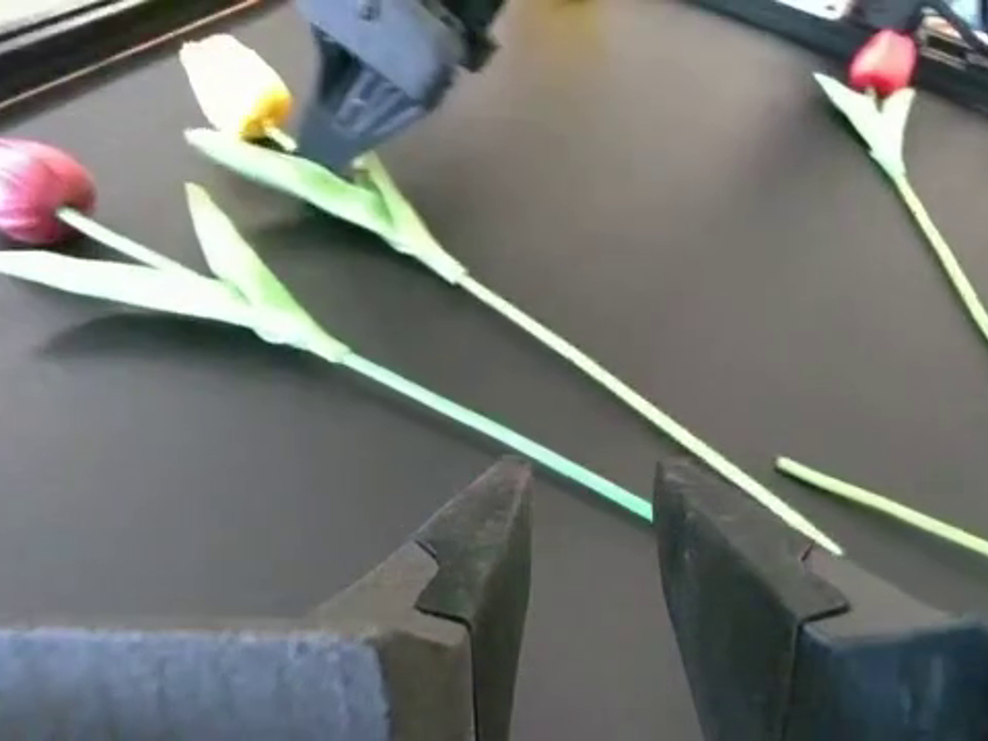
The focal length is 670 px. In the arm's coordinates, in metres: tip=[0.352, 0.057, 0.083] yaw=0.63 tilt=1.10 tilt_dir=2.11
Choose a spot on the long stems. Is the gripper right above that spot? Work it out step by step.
Long stems: at (587, 367)
Going straight down, the gripper lands at: (521, 676)
Offset right in the image: about 0.021 m
Offset up in the image: about 0.108 m
Image right, in the arm's axes = (cos(yaw), sin(yaw)) = (cos(0.63), sin(0.63)) = (0.808, 0.589)
Image up, in the arm's axes = (-sin(yaw), cos(yaw)) = (-0.589, 0.808)
Move = offset right * image right + offset up * image up = 0.021 * (0.808, 0.589) + 0.108 * (-0.589, 0.808) = (-0.047, 0.100) m
New position = tip + move = (0.352, 0.057) + (-0.047, 0.100) = (0.305, 0.157) m
Length of the move = sqrt((-0.047)^2 + 0.100^2) = 0.110 m
Lined up (within 0.02 m)? 0.110 >= 0.02, so no
